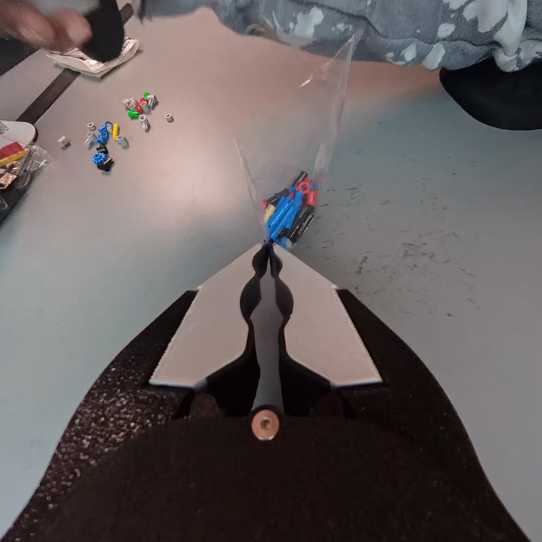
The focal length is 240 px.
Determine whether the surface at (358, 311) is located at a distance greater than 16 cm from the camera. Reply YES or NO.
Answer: NO
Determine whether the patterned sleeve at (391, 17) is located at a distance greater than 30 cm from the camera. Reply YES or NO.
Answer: NO
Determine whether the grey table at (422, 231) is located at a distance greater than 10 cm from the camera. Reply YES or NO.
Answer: YES
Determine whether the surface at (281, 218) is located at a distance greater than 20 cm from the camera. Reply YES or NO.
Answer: NO
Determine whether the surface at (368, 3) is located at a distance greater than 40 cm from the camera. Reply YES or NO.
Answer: NO
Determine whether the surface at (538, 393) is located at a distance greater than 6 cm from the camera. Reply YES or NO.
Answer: YES
